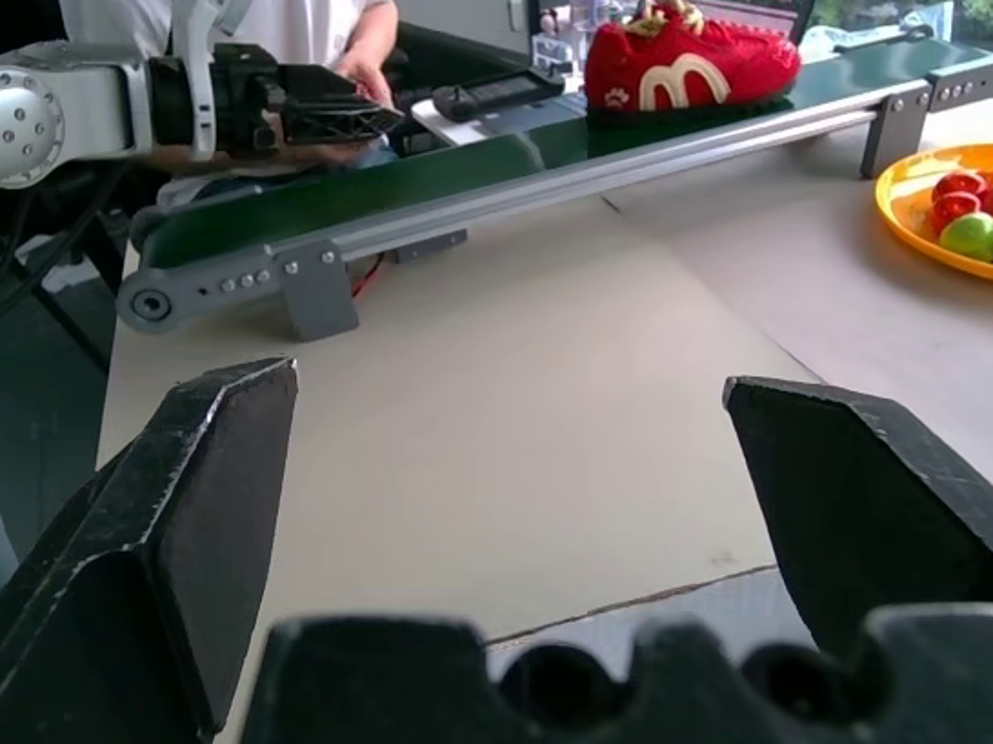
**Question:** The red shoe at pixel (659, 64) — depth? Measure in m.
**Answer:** about 0.484m

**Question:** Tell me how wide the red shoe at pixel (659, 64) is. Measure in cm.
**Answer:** about 7.4cm

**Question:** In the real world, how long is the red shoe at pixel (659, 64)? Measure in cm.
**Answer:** about 13.9cm

